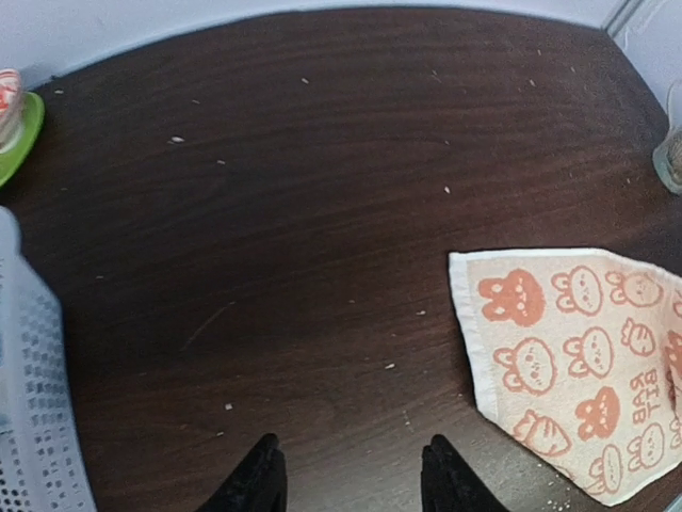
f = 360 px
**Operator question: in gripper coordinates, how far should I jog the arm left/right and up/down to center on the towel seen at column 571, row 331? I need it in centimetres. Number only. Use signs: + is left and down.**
-19.6, 8.0

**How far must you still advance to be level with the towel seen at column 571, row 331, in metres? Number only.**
0.167

